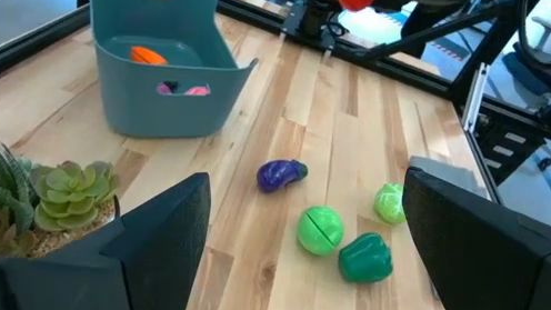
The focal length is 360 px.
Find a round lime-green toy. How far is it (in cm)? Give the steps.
Pixel: (320, 226)
Edge pixels: (303, 213), (336, 246)
Span in pixels = sqrt((336 - 303)**2 + (246 - 213)**2) = 47 px
Real span ~ 4.7 cm
Distance from the camera = focal length * real span / span in pixels = 360 * 4.7 / 47 = 36.0 cm
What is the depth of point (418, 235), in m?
0.096
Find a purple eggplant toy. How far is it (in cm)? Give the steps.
Pixel: (281, 171)
Edge pixels: (275, 160), (286, 185)
Span in pixels = sqrt((286 - 275)**2 + (185 - 160)**2) = 27 px
Real span ~ 3.2 cm
Distance from the camera = focal length * real span / span in pixels = 360 * 3.2 / 27 = 42.7 cm
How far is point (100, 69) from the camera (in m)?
0.382
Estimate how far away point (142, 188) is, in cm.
39.1
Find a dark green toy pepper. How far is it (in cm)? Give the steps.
Pixel: (364, 255)
Edge pixels: (339, 262), (390, 254)
Span in pixels = sqrt((390 - 339)**2 + (262 - 254)**2) = 52 px
Real span ~ 5.2 cm
Distance from the camera = focal length * real span / span in pixels = 360 * 5.2 / 52 = 36.0 cm
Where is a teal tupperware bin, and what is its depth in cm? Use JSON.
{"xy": [162, 25], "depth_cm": 61.0}
